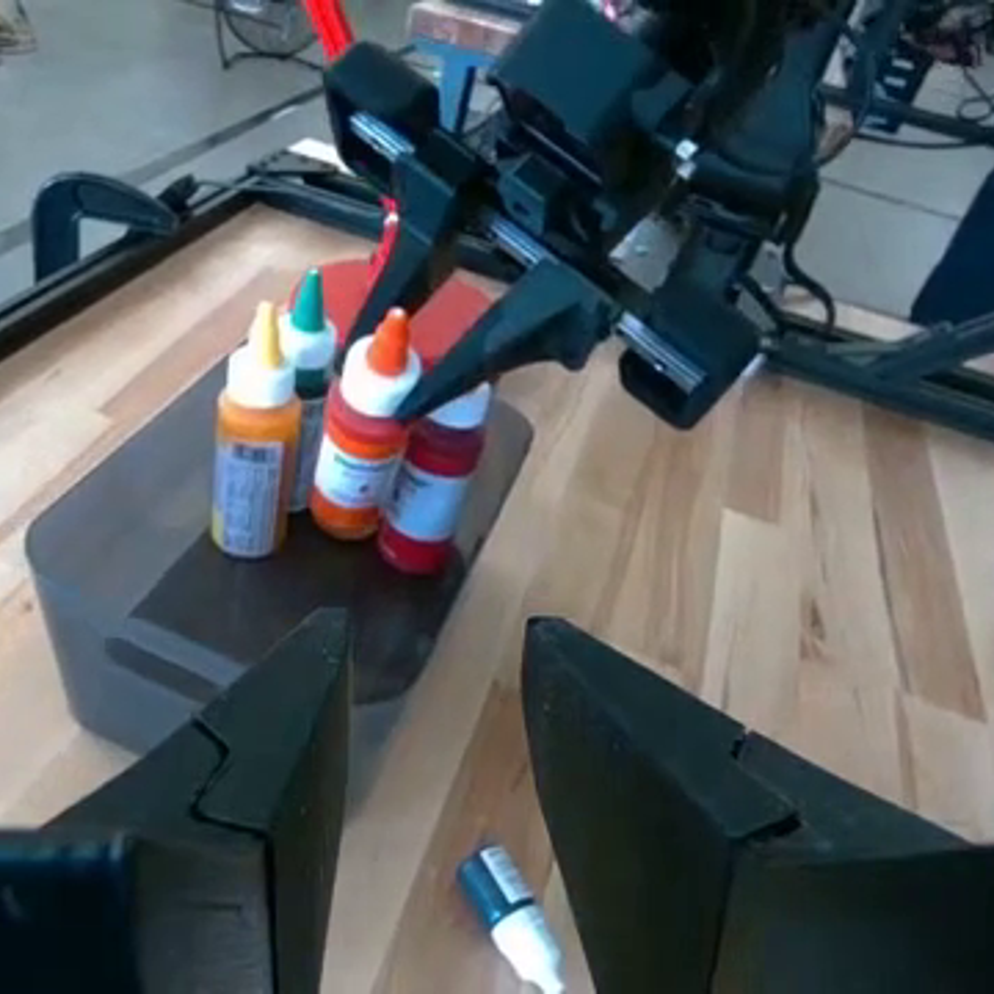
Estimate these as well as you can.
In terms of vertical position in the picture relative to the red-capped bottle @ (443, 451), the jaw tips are further down.
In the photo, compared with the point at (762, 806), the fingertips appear higher.
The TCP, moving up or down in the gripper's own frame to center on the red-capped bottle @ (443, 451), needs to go 1.8 in down.
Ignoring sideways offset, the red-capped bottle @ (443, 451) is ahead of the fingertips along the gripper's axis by 9.5 in.
